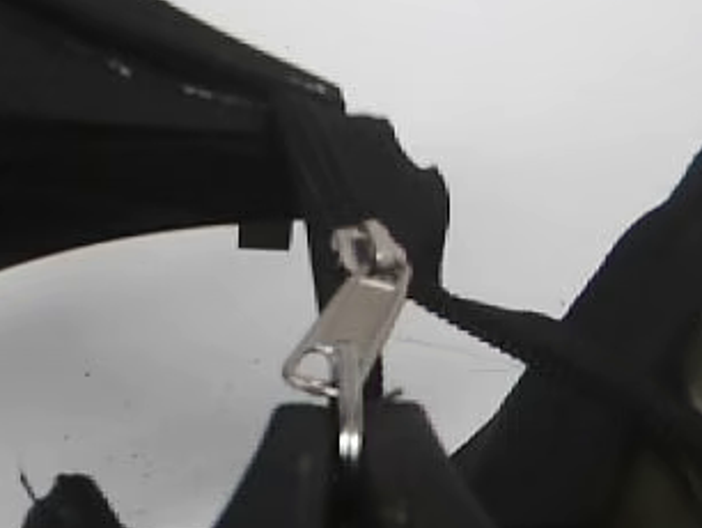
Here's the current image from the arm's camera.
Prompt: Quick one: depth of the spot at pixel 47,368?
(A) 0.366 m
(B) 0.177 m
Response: (A) 0.366 m

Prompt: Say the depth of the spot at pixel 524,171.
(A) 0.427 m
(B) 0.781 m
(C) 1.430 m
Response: (A) 0.427 m

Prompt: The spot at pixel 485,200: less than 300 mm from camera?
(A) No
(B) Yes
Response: (A) No

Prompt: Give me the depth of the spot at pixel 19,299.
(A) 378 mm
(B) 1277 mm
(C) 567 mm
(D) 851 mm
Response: (A) 378 mm

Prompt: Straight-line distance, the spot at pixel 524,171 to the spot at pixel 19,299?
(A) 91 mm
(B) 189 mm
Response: (B) 189 mm

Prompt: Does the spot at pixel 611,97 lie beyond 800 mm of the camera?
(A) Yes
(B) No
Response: (B) No

